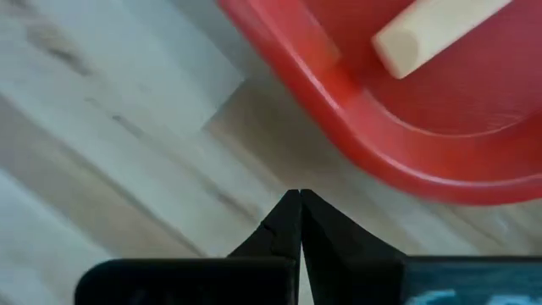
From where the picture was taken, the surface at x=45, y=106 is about 13.5 centimeters away.
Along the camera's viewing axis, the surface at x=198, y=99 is 12.5 centimeters out.
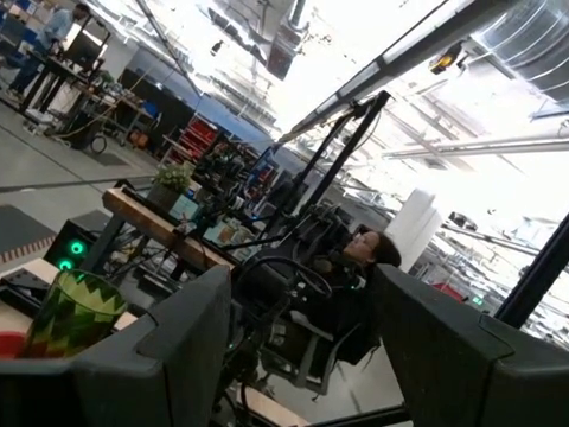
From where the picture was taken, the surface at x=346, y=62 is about 445.0 centimeters away.
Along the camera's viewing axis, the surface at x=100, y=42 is 522.5 centimeters out.
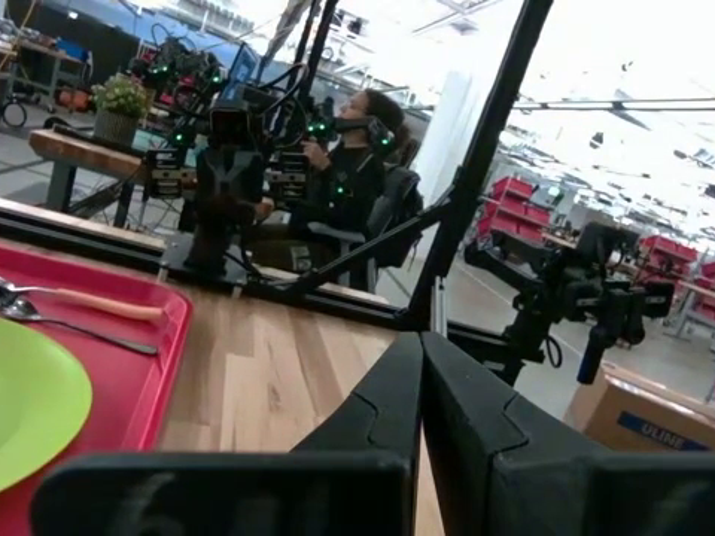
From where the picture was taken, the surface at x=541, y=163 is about 525.8 centimeters away.
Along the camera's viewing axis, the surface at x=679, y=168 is 459.9 centimeters out.
